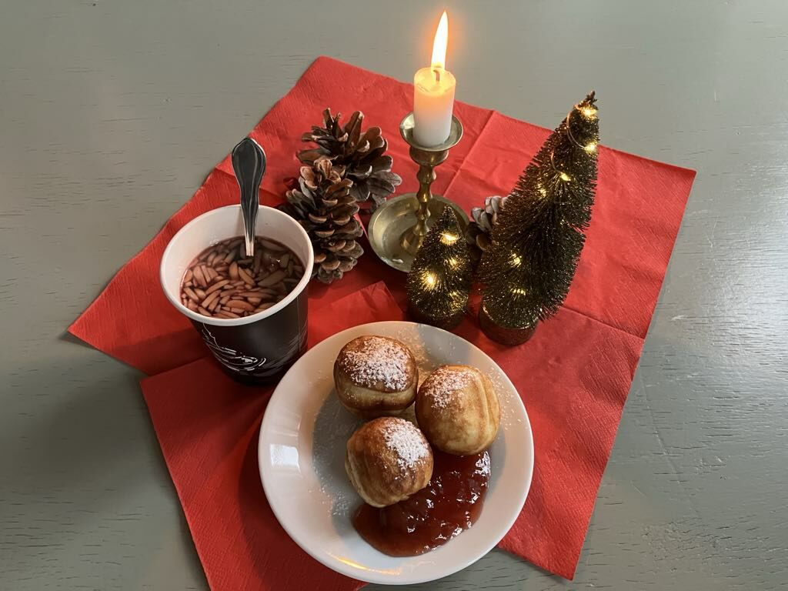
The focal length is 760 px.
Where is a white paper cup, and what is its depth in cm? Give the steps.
Position in the image: (260, 329)
Edge pixels: (212, 209), (275, 378)
Span in the image = √((275 − 212)² + (378 − 209)²) = 180 px
True span ≈ 10.4 cm
Depth = focal length × true span ÷ span in the image = 760 × 10.4 ÷ 180 = 43.9 cm
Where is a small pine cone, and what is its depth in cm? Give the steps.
Position in the image: (327, 218)
Edge pixels: (315, 161), (341, 277)
Span in the image = √((341 − 315)² + (277 − 161)²) = 119 px
True span ≈ 7.9 cm
Depth = focal length × true span ÷ span in the image = 760 × 7.9 ÷ 119 = 50.5 cm
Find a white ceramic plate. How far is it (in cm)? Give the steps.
Position in the image: (322, 462)
Edge pixels: (258, 450), (529, 473)
Span in the image = √((529 − 258)² + (473 − 450)²) = 272 px
True span ≈ 15.2 cm
Depth = focal length × true span ÷ span in the image = 760 × 15.2 ÷ 272 = 42.5 cm
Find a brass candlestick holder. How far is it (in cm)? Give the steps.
Position in the image: (413, 207)
Edge pixels: (389, 264), (452, 116)
Span in the image = √((452 − 389)² + (264 − 116)²) = 161 px
True span ≈ 11.3 cm
Depth = focal length × true span ÷ span in the image = 760 × 11.3 ÷ 161 = 53.3 cm
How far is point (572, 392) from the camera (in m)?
0.483
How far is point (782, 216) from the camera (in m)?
0.570
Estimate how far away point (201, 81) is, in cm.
65.7
